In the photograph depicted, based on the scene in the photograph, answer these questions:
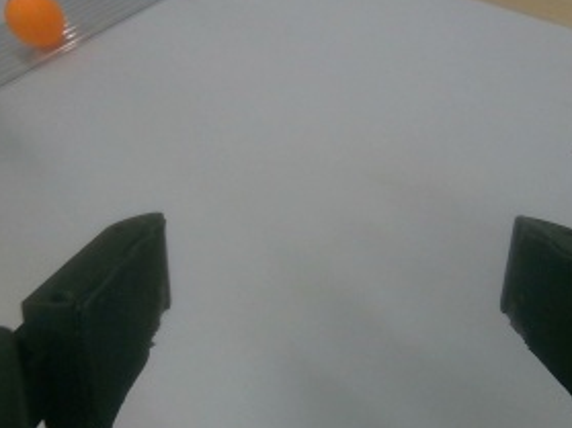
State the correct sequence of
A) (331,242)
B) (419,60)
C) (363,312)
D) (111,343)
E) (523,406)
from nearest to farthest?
(111,343)
(523,406)
(363,312)
(331,242)
(419,60)

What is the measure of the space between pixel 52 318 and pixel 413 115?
0.246 metres

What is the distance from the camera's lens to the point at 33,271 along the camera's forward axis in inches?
9.06

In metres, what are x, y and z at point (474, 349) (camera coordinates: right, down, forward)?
(0.078, 0.056, 0.183)

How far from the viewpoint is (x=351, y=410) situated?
0.174 m

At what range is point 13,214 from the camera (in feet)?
0.838

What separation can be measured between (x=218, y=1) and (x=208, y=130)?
0.532ft

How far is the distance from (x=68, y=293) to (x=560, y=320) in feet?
0.266

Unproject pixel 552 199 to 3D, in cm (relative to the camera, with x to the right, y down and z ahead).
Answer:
(13.5, -0.7, 22.2)

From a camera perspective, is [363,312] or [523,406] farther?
[363,312]

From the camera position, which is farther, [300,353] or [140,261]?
[300,353]

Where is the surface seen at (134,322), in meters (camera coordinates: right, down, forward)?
(-0.025, 0.018, 0.076)

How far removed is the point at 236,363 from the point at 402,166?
0.445 feet

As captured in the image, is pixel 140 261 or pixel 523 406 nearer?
pixel 140 261

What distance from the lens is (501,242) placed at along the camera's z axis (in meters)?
0.211

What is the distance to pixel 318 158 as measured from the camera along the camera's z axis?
0.256 metres

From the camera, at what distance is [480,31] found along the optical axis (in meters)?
0.313

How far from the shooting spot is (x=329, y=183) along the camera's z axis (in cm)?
24.4

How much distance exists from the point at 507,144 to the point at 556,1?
200 millimetres

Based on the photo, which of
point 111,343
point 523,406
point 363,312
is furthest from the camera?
point 363,312

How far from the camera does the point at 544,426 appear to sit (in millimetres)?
163

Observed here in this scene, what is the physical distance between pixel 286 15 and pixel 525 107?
194mm

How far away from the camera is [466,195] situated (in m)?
0.229
